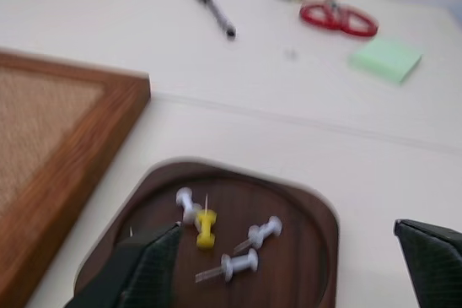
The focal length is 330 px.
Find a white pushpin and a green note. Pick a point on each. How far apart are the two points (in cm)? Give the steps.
White pushpin: at (230, 266), depth ≈ 13.3 cm
Green note: at (389, 59), depth ≈ 32.8 cm
Gap across the image ≈ 22.3 cm
Depth gap = 32.8 - 13.3 = 19.5 cm
Distance = √(gap across the image² + depth gap²) = √(22.3² + 19.5²) = 29.6 cm
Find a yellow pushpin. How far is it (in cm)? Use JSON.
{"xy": [206, 217], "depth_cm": 14.9}
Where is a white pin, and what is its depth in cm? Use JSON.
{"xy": [184, 197], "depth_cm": 15.4}
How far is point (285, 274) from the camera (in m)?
0.136
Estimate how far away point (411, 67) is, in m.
0.344
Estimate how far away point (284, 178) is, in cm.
19.2
